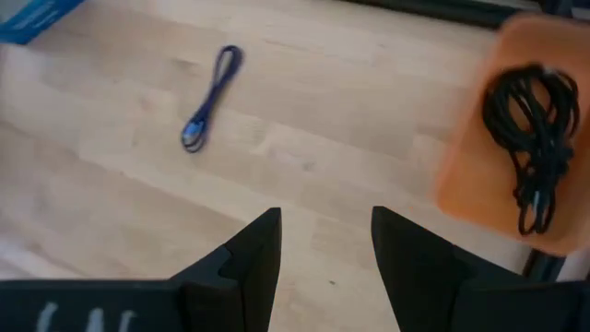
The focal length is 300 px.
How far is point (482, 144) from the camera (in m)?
0.318
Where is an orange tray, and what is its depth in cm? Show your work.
Pixel: (539, 38)
Endpoints: (513, 18), (513, 237)
Apparent span = 237 - 18 = 219 px
Physical span ≈ 19.2 cm
Depth = focal length · physical span / apparent span = 300 · 19.2 / 219 = 26.3 cm
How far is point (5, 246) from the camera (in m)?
0.538
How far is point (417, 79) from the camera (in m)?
0.331
